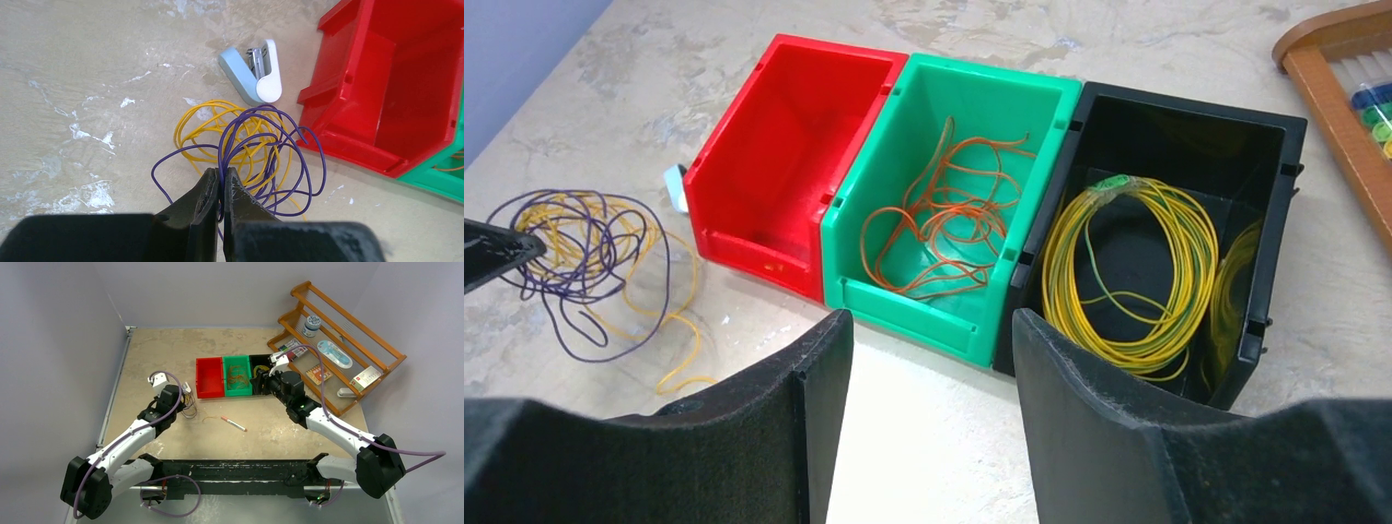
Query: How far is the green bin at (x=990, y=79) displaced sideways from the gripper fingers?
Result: To be in line with the green bin at (x=990, y=79), the fingertips should slide 1.4 inches to the right.
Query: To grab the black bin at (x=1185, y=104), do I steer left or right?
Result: To reach the black bin at (x=1185, y=104), the hand has to go right.
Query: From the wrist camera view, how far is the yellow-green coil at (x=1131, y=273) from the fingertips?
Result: The yellow-green coil at (x=1131, y=273) sits 8.4 inches from the gripper's fingertips.
